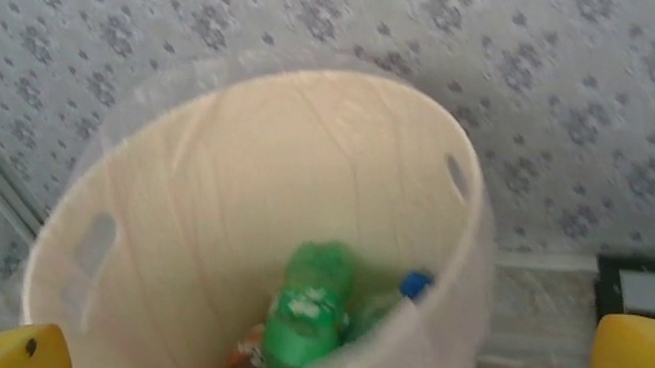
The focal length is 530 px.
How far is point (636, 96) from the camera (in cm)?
45.9
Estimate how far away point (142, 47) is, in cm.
56.9
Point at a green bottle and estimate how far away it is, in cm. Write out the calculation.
Pixel: (306, 315)
Edge pixels: (275, 301), (345, 316)
Apparent size = √((345 − 275)² + (316 − 301)²) = 72 px
Real size ≈ 6.0 cm
Distance = focal length × real size / apparent size = 530 × 6.0 / 72 = 44.2 cm
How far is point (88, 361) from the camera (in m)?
0.31
